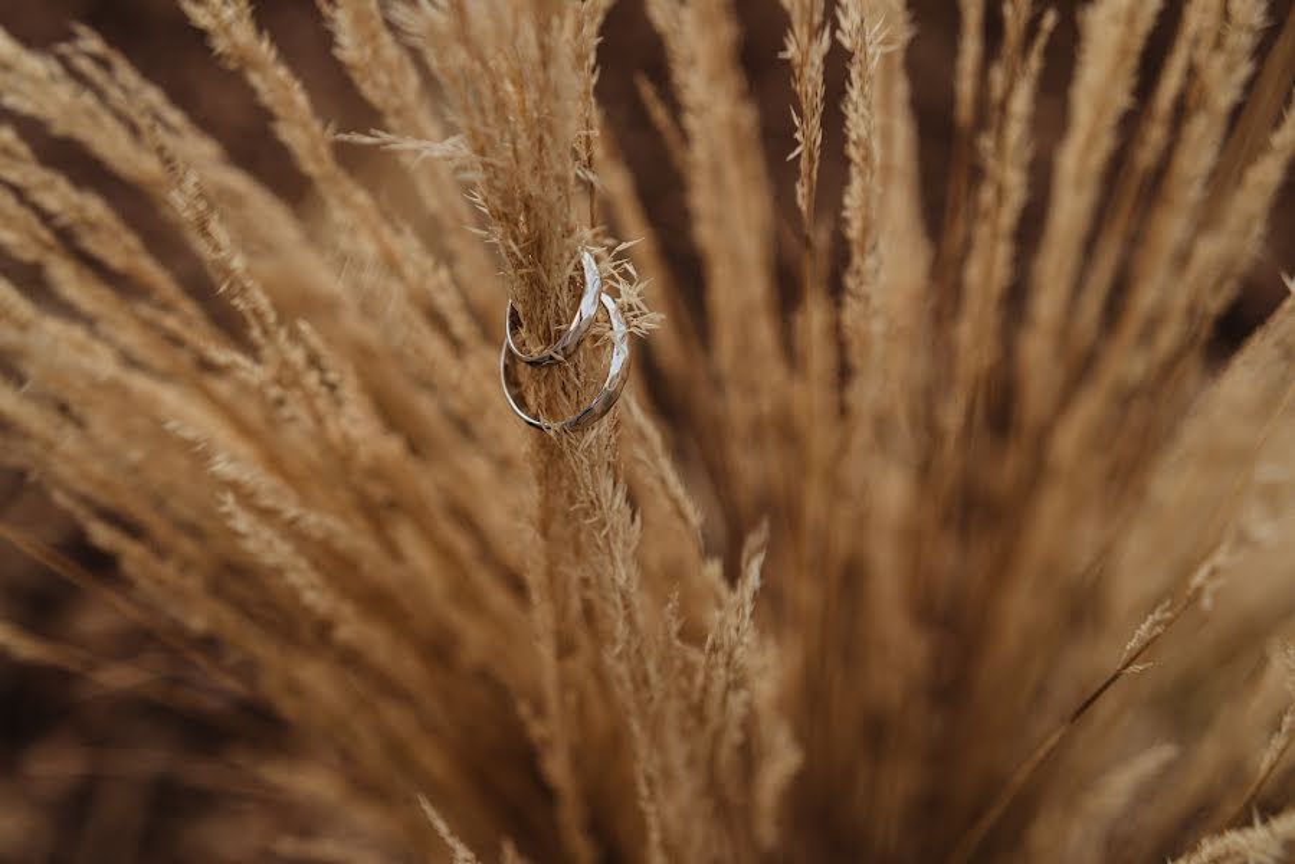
distance camera the silver ring seen at column 603, row 395
A: 8.8 inches
B: 15.9 inches
C: 4.9 inches
-> A
Any idea how wide the silver ring seen at column 603, row 395 is?
-> 0.8 inches
